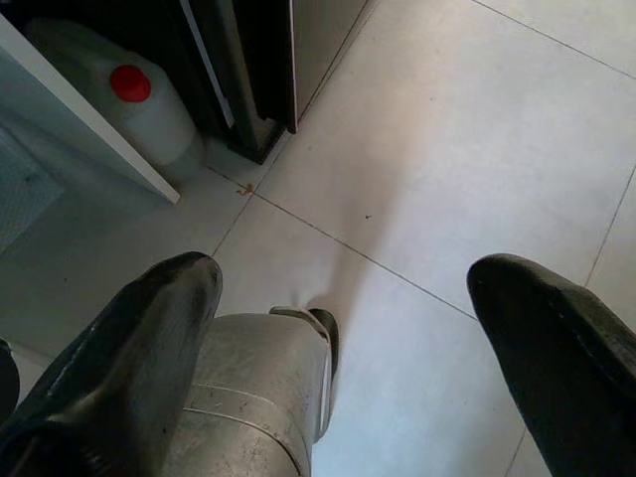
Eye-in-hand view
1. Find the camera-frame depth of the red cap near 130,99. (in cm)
48.1 centimeters.
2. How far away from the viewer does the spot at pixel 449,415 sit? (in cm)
63.9 centimeters.
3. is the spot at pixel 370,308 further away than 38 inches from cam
No.
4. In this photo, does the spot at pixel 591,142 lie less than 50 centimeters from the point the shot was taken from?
No.
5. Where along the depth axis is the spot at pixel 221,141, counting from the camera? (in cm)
71.7 centimeters.
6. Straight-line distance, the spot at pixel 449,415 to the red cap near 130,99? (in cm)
64.6 centimeters.
